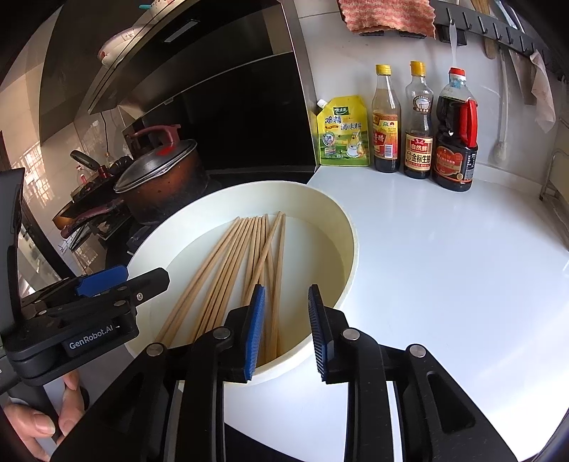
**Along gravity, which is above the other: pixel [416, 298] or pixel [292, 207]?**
Pixel [292, 207]

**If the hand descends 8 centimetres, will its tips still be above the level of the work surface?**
Yes

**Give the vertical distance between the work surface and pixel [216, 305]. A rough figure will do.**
3 centimetres

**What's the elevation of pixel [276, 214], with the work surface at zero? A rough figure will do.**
3 centimetres

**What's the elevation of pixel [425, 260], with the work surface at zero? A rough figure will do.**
0 centimetres

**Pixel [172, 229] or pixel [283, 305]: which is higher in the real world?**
Pixel [172, 229]

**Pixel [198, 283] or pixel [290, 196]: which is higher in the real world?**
Pixel [290, 196]

